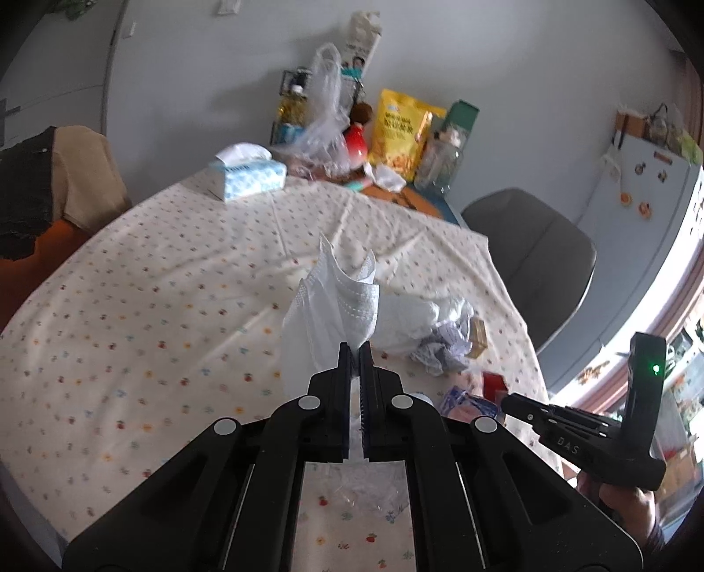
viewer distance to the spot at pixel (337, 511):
13.8 cm.
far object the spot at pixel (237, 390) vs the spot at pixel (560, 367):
The spot at pixel (560, 367).
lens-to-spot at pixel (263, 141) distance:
96.9 cm.
